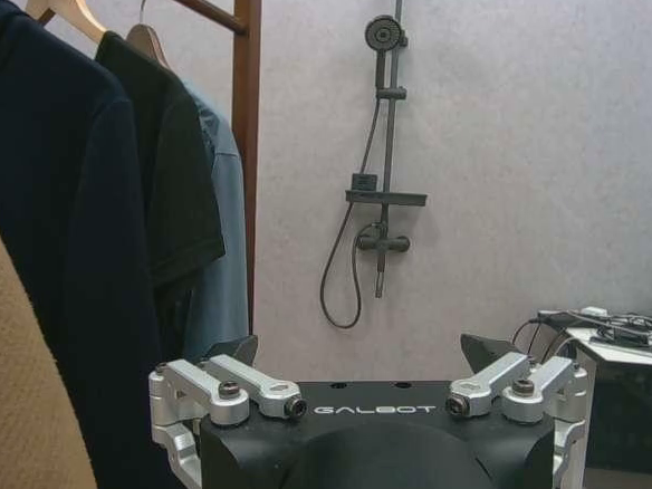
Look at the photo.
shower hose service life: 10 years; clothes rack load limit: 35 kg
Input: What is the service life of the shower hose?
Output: 10 years
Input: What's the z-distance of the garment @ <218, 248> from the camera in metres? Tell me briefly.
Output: Somewhere near 0.46 m.
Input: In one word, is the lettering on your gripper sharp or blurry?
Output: Sharp
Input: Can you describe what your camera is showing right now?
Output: Several clothes hang from a wooden rack on the left, and a dark shower set with a handheld head and hose is mounted on a plain grey wall. My black and silver gripper, marked GALBOT, fills the bottom of the view. On the right, a tangle of cables lies on top of a white and black unit.
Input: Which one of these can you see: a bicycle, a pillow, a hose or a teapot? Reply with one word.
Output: Hose
